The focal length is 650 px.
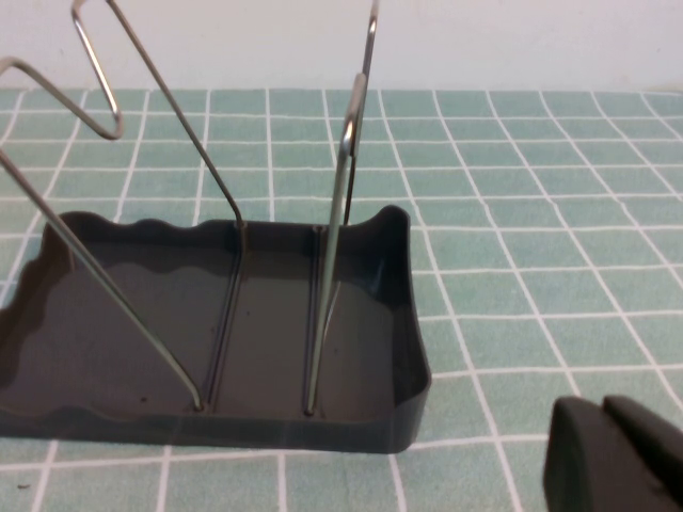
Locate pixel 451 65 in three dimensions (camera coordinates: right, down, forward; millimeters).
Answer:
(99, -181, 576)

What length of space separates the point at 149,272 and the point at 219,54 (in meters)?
0.242

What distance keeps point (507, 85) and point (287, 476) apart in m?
0.441

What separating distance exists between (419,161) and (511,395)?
0.222 m

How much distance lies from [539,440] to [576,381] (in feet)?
0.154

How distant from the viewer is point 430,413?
1.041 ft

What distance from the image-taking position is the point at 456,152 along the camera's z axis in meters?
0.510

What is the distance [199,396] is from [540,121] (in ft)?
1.282

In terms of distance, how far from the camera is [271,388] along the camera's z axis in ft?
1.064

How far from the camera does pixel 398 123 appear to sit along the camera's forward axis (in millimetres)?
536

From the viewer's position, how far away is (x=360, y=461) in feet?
0.968

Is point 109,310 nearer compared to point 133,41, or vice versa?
point 109,310

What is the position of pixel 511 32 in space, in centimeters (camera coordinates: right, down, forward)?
(14.8, -20.5, 56.2)

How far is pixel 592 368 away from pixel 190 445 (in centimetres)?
21.3

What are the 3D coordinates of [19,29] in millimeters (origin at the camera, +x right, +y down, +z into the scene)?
(-248, -187, 506)

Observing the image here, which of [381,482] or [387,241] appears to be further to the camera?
[387,241]

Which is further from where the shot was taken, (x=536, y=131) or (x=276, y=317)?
(x=536, y=131)

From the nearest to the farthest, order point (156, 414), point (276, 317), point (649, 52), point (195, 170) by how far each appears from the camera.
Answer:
point (156, 414)
point (276, 317)
point (195, 170)
point (649, 52)

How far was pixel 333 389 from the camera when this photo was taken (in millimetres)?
326

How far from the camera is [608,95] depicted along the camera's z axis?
603 millimetres

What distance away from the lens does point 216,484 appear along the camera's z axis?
0.281m

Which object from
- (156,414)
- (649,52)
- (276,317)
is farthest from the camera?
(649,52)

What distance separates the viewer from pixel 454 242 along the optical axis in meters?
0.423
